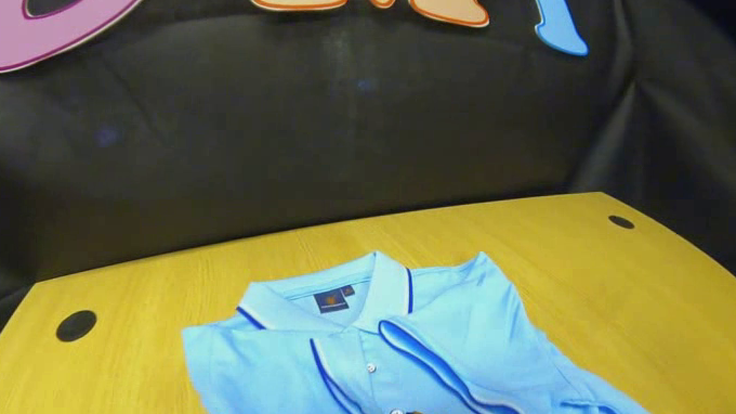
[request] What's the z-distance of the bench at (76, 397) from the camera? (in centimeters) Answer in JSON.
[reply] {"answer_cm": 16.5}
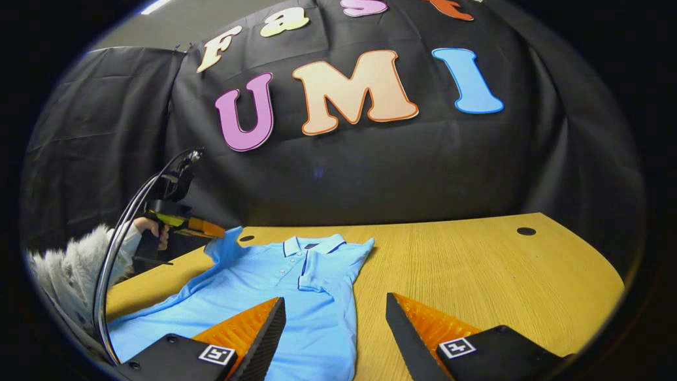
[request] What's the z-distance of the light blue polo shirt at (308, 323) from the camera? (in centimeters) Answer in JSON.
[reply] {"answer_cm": 24.2}
